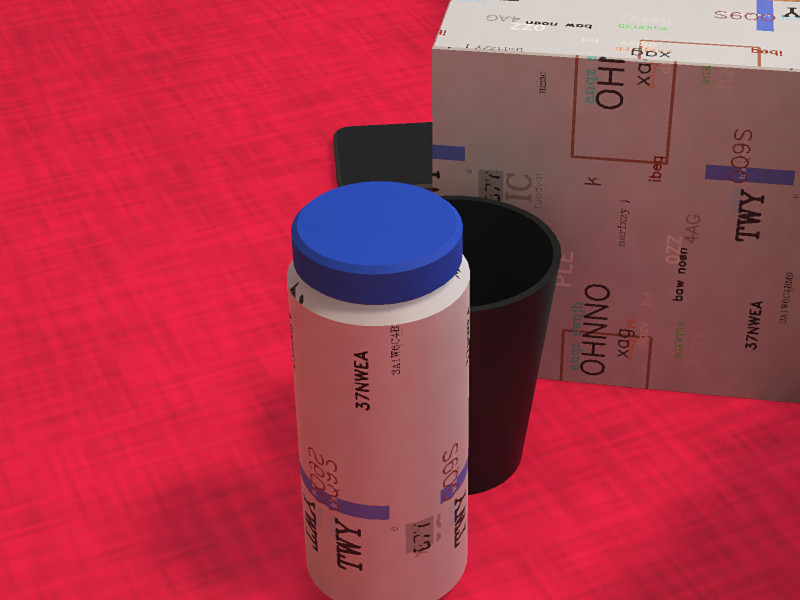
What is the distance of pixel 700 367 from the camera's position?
679 millimetres

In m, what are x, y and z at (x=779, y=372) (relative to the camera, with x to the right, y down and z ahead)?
(0.160, 0.031, 0.673)

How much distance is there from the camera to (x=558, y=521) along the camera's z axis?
2.045 feet

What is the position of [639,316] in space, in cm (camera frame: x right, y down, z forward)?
(10.1, 0.7, 67.0)

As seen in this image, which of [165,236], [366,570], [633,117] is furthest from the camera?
[165,236]

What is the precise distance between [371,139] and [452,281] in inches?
14.04

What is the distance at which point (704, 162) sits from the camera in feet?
2.05

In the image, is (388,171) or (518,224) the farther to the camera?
(388,171)

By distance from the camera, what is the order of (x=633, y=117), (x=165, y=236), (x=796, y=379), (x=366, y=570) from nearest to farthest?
(x=366, y=570) → (x=633, y=117) → (x=796, y=379) → (x=165, y=236)

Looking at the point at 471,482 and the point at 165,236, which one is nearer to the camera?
the point at 471,482

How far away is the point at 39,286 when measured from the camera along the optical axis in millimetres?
766

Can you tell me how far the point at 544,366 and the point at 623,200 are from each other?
0.300ft

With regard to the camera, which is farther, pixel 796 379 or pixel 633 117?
pixel 796 379

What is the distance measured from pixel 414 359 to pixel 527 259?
129 millimetres

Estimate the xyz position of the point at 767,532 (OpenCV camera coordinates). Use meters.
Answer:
(0.142, 0.090, 0.616)

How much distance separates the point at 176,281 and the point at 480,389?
222 mm

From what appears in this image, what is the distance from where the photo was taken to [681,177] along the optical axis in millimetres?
630

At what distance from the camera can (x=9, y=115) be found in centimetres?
91.2

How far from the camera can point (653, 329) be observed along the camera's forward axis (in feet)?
2.21

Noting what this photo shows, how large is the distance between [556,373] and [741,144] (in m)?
0.14

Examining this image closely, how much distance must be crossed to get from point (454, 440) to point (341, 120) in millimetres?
386

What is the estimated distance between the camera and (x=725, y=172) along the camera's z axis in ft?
2.05

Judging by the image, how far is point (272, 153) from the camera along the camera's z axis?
0.87 meters
